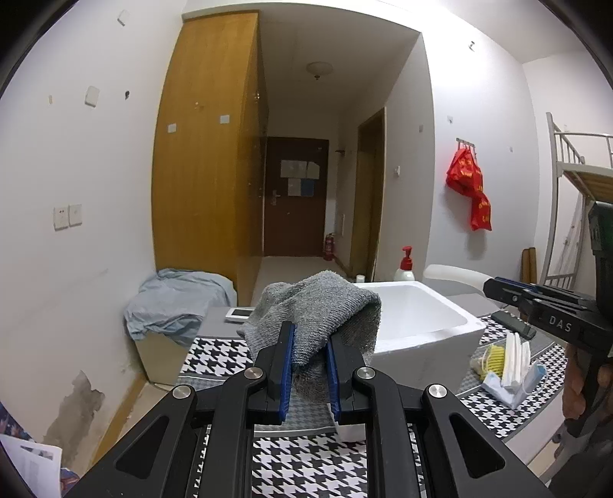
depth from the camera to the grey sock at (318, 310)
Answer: 10.9 cm
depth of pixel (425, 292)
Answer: 33.7 cm
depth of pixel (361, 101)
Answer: 247.3 cm
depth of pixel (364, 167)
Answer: 272.2 cm
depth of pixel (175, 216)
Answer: 131.2 cm
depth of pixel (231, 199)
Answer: 133.3 cm
